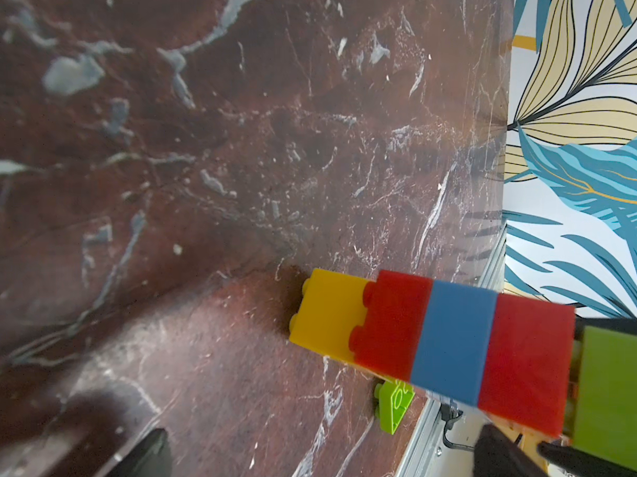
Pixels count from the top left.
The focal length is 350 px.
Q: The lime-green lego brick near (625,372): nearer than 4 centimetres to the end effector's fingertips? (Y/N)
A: N.
